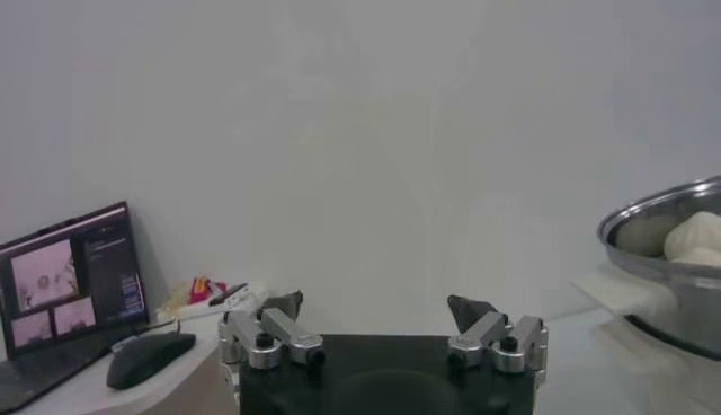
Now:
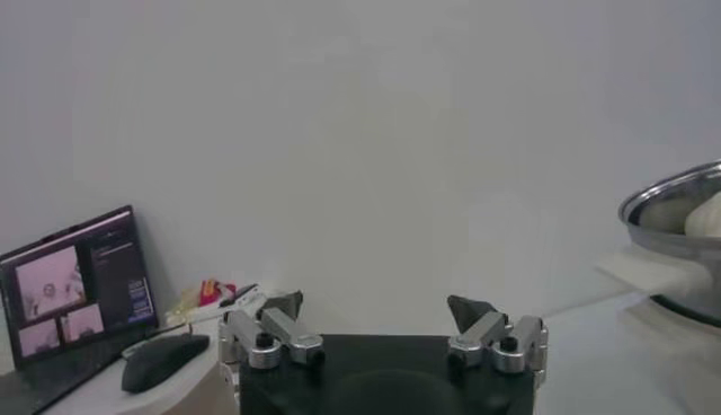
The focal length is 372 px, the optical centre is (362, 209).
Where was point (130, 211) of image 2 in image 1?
[125, 207]
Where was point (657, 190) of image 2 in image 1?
[637, 208]
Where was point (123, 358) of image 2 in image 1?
[112, 352]
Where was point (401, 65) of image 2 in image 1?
[397, 73]
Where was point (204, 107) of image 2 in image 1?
[201, 107]
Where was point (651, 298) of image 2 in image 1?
[624, 317]
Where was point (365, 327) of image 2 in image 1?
[353, 330]
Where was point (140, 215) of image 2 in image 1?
[134, 212]
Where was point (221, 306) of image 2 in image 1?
[211, 304]
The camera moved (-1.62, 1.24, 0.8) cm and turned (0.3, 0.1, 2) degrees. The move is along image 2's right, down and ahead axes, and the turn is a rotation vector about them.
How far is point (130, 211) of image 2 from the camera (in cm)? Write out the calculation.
Same point in image 1: (125, 207)
Lens distortion: small
Corrected for the turn = (125, 207) rotated by (-0.3, -0.1, -2) degrees = (124, 217)
Disparity in x = 124 - 130 = -6 px, too small to triangulate
Depth ≈ 75.2 cm
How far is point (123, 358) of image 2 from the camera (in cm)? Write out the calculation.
Same point in image 1: (112, 352)
Lens distortion: small
Corrected for the turn = (112, 352) rotated by (-0.3, -0.1, -2) degrees = (116, 363)
Disparity in x = 116 - 123 = -7 px, too small to triangulate
Depth ≈ 60.6 cm
